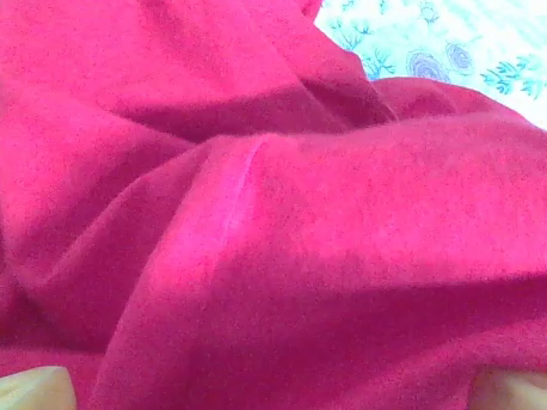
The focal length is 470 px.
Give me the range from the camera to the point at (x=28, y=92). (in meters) 0.145 meters
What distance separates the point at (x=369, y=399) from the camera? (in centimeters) 9.0 centimeters
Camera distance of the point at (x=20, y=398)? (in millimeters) 75 millimeters
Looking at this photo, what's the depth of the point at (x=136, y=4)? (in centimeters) 18.5 centimeters
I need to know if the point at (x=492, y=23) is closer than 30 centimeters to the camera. no
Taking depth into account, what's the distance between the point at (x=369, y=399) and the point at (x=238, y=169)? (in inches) 2.1 inches
